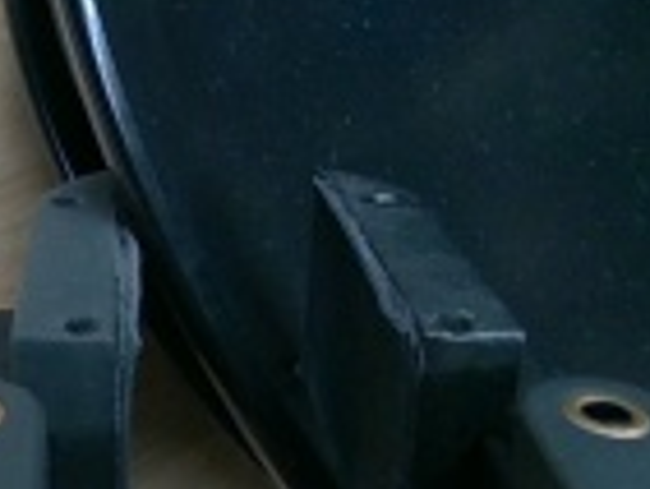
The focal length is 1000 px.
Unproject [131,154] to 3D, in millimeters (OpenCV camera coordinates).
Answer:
(-19, -9, 97)

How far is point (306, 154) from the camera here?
0.527ft

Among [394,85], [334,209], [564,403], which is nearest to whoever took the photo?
[564,403]

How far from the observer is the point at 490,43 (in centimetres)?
20.5

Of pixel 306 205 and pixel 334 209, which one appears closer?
pixel 334 209

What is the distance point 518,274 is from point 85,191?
0.108 meters

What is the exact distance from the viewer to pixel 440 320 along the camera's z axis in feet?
0.258

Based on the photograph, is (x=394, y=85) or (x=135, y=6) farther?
(x=394, y=85)

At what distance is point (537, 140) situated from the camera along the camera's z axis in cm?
20.6

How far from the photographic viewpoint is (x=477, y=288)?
8.4 cm

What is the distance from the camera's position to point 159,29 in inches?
5.35

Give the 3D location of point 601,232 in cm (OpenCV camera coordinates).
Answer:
(5.2, -0.3, 20.8)

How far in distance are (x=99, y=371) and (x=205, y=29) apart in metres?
0.086

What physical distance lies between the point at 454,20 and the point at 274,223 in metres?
0.078

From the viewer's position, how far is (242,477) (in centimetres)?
17.1

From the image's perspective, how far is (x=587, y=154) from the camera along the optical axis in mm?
214

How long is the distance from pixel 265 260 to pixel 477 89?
81 mm

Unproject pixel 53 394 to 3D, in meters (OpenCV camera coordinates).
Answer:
(-0.021, 0.011, 0.074)

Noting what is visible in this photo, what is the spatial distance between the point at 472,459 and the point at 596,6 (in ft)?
0.553

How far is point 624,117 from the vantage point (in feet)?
0.733

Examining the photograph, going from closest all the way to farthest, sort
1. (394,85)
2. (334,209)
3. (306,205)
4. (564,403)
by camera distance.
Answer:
(564,403) < (334,209) < (306,205) < (394,85)

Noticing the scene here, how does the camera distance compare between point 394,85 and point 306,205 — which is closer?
point 306,205

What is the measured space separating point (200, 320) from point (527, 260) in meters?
0.109
